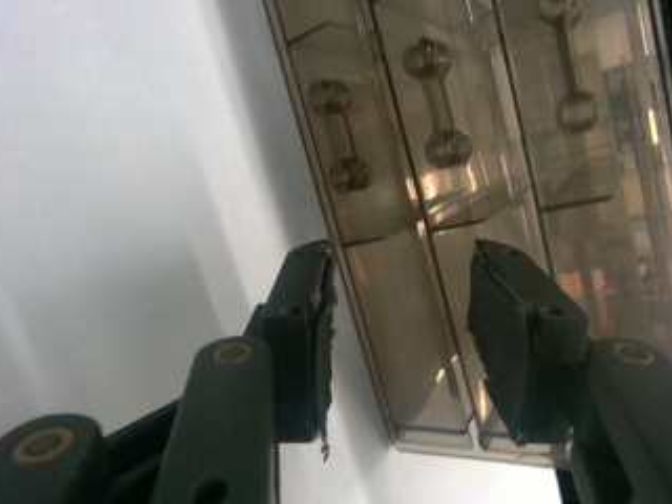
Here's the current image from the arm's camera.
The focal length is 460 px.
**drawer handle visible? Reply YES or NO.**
YES

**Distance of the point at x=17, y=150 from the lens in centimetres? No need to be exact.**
~9cm

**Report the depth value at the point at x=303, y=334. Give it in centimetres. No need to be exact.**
~7cm

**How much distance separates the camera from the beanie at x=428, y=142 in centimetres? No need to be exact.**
Not visible

